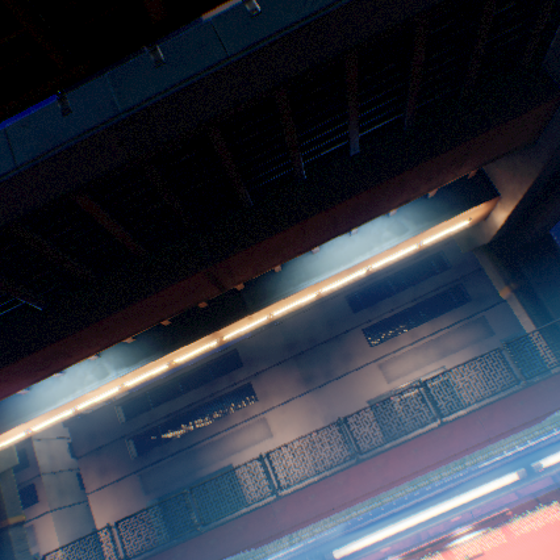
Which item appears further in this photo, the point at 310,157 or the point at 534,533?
the point at 310,157

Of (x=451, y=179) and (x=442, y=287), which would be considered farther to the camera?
(x=442, y=287)

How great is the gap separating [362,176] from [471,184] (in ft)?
25.0

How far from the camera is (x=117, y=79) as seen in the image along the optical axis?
10.8 meters

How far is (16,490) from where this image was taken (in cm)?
2260

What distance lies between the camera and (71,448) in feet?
128

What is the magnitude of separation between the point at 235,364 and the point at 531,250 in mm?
22588

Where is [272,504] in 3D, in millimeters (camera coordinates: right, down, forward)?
(-190, 6126, 10760)

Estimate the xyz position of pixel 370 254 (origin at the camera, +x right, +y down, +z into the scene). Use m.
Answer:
(3.74, -0.95, 17.67)

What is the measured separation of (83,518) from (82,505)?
1.15 m

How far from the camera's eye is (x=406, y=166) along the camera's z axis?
12.7m

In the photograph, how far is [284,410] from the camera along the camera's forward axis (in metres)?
31.5

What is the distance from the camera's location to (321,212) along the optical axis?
12.6m

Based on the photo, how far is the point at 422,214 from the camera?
17.9 metres

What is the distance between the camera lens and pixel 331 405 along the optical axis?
31.0 metres

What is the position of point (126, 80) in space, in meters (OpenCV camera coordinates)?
(-3.63, -4.63, 10.72)

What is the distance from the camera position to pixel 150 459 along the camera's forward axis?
31.9 metres

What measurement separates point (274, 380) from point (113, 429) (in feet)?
45.5

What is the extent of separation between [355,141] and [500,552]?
1135 centimetres

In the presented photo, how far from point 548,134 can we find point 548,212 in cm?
477

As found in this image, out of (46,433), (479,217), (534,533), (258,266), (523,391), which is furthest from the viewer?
(46,433)

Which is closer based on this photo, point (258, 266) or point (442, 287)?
point (258, 266)

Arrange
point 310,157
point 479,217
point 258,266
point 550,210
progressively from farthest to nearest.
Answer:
point 479,217
point 550,210
point 258,266
point 310,157
